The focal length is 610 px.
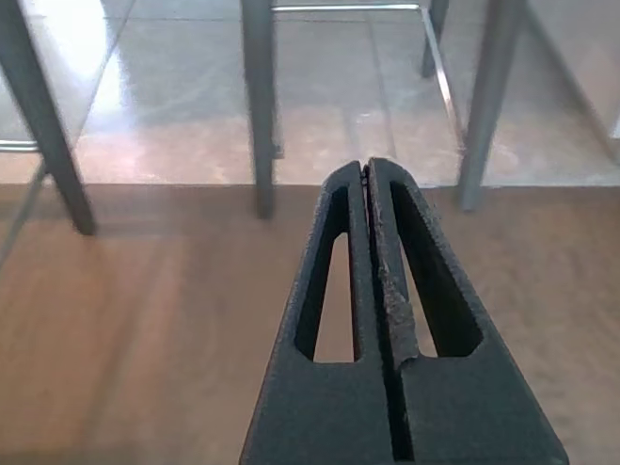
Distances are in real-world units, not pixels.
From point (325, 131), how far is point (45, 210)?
522mm

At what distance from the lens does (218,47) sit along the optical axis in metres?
1.376

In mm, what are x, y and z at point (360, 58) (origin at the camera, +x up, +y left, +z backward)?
(394, -116, -1358)

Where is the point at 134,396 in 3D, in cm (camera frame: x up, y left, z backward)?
(-21.2, 22.7, -79.8)

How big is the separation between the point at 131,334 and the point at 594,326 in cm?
66.2

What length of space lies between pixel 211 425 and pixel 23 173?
598 millimetres

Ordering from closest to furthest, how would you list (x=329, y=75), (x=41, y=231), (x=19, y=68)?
(x=19, y=68), (x=41, y=231), (x=329, y=75)

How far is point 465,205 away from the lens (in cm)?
102.0

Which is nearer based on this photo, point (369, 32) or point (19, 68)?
point (19, 68)

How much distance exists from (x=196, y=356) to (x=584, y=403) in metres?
0.520

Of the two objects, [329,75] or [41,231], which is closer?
[41,231]

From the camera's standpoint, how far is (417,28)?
4.787 feet

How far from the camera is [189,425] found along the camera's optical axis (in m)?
0.774

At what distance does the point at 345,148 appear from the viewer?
1.147m

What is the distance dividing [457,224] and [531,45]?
62.9 centimetres

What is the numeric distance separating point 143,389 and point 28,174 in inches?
19.43

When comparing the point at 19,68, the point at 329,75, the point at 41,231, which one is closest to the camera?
the point at 19,68

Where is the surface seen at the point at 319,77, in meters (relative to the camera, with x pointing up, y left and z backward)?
(0.335, -0.021, -1.299)

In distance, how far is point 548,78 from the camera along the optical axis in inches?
51.06

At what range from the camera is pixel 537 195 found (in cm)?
105.5

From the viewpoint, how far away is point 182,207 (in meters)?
1.027

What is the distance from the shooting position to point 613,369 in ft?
2.732

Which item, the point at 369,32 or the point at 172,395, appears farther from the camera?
the point at 369,32
